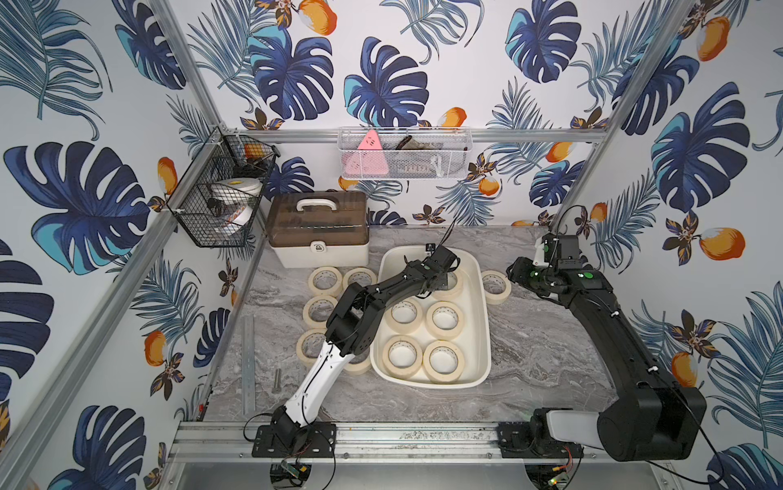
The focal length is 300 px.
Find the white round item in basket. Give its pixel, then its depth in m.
(234, 190), 0.806 m
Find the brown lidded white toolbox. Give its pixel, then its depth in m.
(310, 230), 0.984 m
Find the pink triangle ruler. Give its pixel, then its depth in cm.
(368, 159), 88.5 cm
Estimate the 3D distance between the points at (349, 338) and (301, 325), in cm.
39.9
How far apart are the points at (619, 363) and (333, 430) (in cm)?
64.7
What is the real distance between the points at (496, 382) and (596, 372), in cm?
29.3
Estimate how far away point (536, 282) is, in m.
0.697
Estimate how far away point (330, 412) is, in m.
0.808
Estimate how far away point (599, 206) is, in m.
1.006
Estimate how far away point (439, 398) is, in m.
0.830
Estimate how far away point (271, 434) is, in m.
0.766
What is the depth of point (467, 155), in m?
0.962
